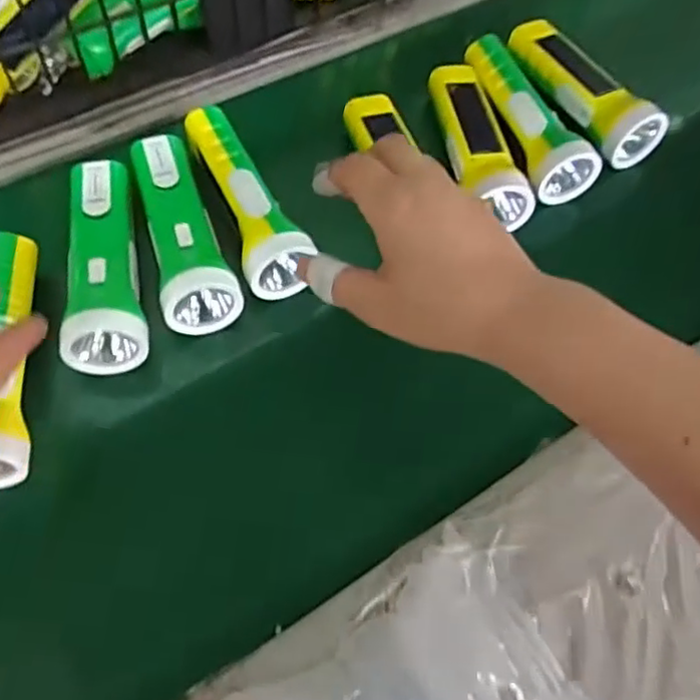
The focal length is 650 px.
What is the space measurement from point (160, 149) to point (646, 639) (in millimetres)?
465

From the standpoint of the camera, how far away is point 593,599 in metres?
0.381

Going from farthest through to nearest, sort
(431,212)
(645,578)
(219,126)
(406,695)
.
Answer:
(219,126), (645,578), (406,695), (431,212)

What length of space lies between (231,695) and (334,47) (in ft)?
1.771

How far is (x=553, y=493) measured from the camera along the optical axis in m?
0.404

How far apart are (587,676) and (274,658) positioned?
0.174 metres

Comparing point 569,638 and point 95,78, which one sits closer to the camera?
point 569,638

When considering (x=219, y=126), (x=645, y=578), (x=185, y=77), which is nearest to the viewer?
(x=645, y=578)

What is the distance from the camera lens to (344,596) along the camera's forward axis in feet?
1.233

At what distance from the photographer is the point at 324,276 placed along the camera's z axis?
33.3 cm

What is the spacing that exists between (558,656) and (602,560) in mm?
63

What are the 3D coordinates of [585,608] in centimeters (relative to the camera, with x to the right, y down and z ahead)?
(13.7, 15.1, 37.9)

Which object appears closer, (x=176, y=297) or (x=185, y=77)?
(x=176, y=297)

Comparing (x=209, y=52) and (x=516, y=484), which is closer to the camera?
(x=516, y=484)

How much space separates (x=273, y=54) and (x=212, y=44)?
0.055m

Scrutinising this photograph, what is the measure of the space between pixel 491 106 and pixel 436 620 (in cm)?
40.8

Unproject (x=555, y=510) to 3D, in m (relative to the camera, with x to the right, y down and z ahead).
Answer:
(0.126, 0.099, 0.400)

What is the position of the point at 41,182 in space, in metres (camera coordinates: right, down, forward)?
(-0.257, -0.140, 0.540)

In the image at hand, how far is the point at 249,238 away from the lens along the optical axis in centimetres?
45.0

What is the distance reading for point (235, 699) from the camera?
13.46 inches

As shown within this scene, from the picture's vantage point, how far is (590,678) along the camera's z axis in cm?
36.1

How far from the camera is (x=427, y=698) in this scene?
34.9cm

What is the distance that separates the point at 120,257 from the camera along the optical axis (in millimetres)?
449
